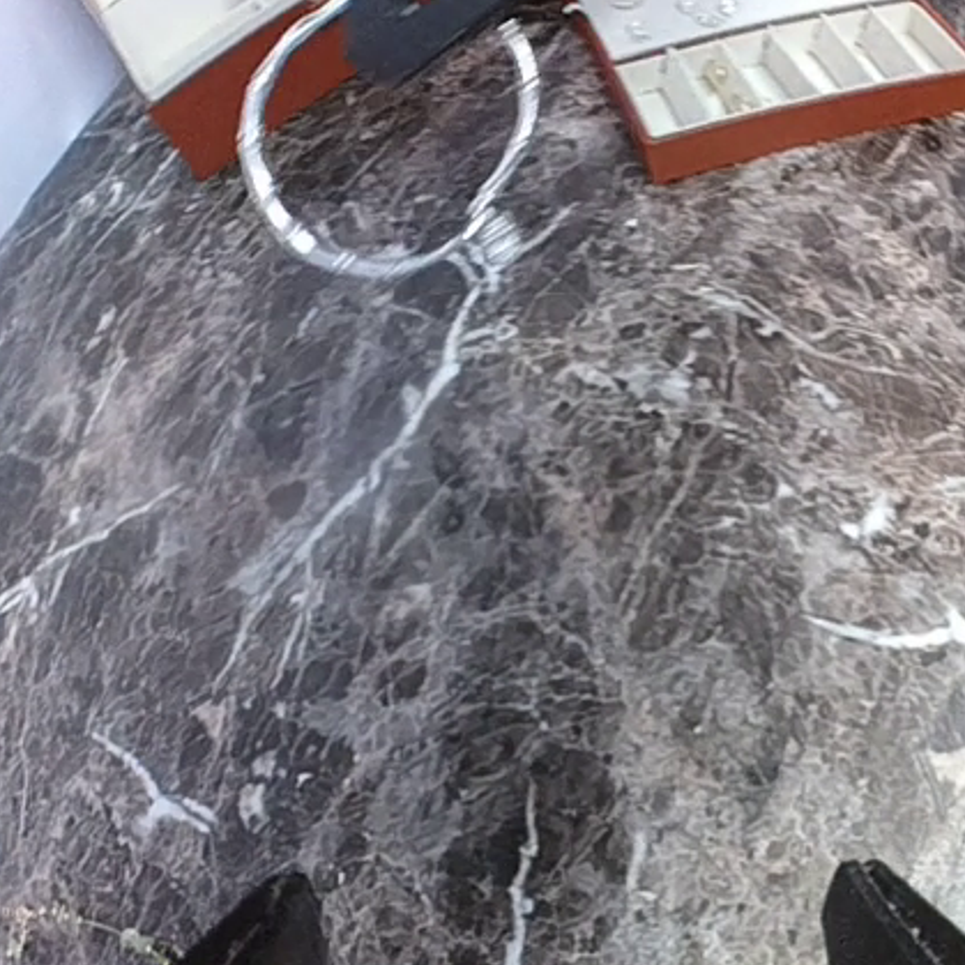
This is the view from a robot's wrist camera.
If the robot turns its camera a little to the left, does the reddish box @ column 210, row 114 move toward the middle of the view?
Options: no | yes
yes

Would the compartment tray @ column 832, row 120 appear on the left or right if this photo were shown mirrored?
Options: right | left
left

